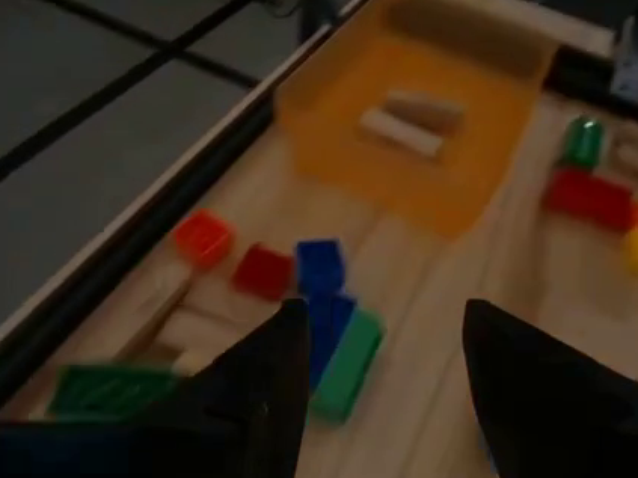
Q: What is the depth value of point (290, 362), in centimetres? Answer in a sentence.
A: The distance from the camera to point (290, 362) is 7.9 cm.
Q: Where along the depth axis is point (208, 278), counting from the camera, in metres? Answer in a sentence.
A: The camera is separated from point (208, 278) by 0.337 m.
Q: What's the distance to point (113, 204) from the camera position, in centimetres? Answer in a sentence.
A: Point (113, 204) is at a depth of 144.2 cm.
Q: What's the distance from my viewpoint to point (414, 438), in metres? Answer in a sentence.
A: The distance from the camera to point (414, 438) is 0.296 m.
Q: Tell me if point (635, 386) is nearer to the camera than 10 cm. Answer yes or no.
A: Yes.
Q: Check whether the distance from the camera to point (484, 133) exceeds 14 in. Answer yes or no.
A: Yes.
